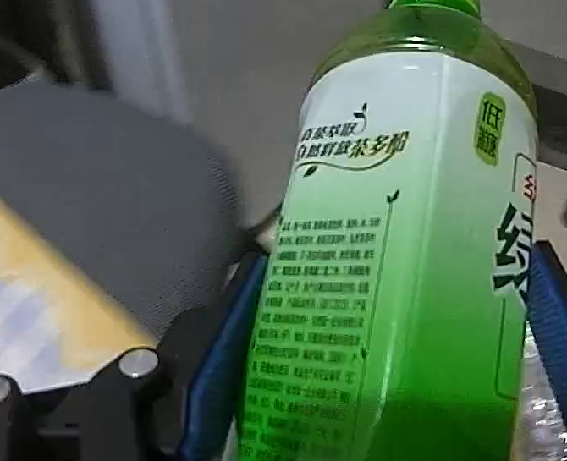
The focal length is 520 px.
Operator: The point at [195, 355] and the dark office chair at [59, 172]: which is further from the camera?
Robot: dark office chair at [59, 172]
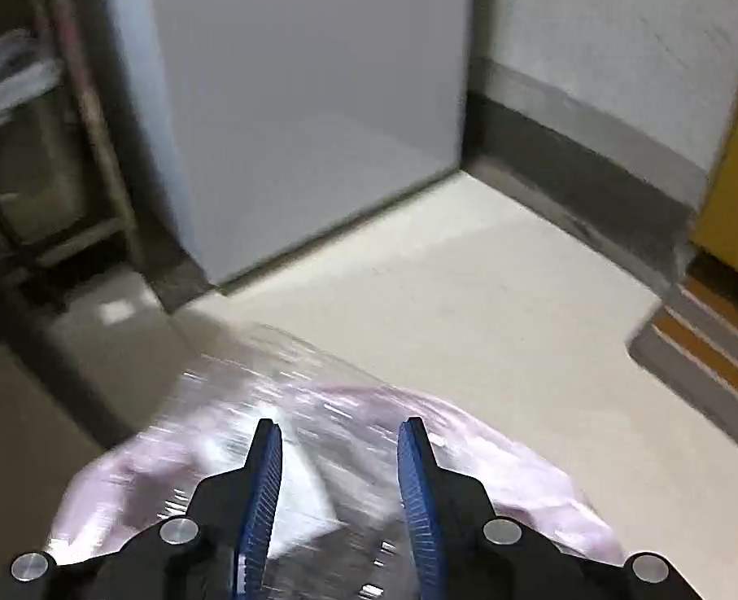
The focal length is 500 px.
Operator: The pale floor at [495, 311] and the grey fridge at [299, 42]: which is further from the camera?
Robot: pale floor
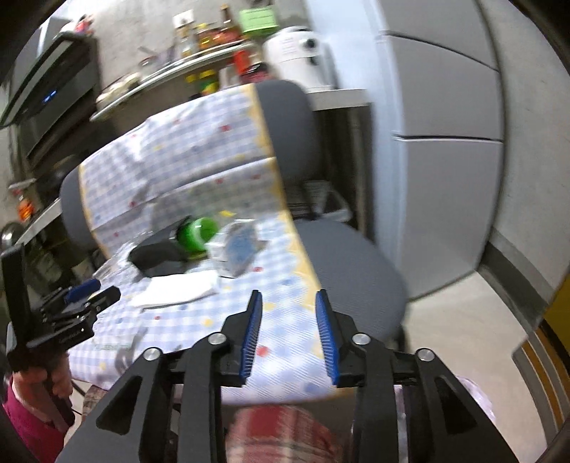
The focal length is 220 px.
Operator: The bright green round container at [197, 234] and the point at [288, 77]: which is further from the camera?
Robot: point at [288, 77]
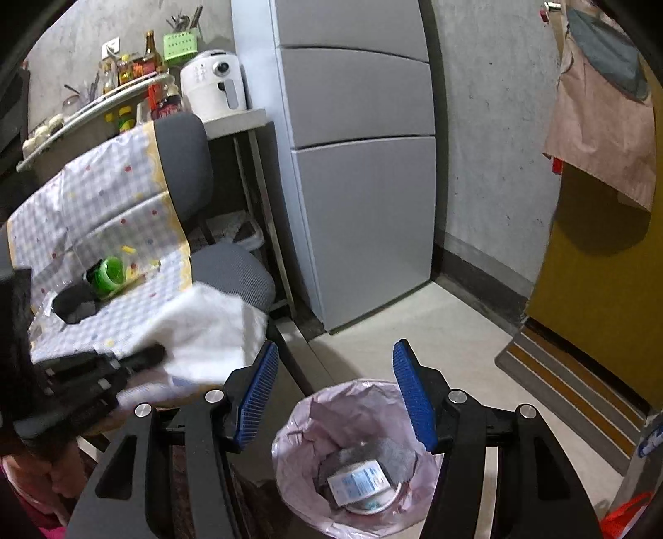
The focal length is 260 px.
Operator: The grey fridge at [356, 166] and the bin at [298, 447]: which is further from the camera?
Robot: grey fridge
